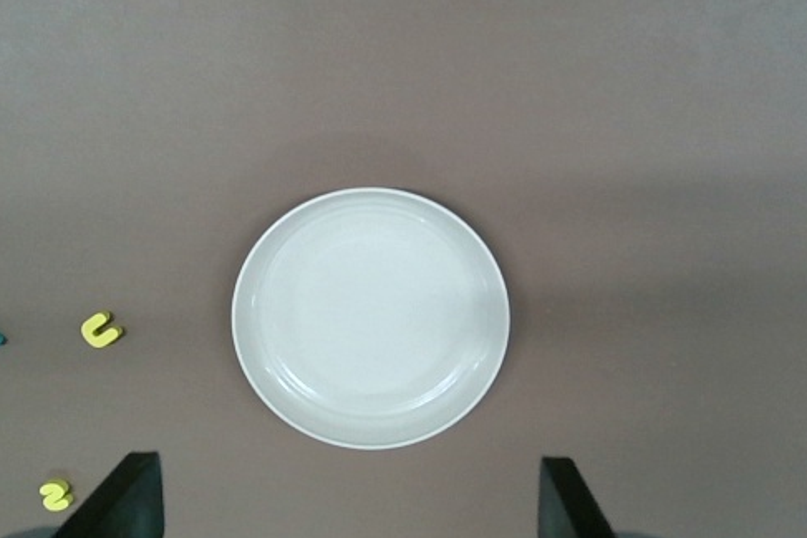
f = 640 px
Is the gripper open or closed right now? It's open
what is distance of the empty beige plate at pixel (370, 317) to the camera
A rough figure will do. 48 cm
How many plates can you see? There is one plate.
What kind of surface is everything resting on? Everything is resting on a plain, smooth brownish-grey surface.
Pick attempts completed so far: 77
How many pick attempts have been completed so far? So far, 77 pick attempts have been completed.
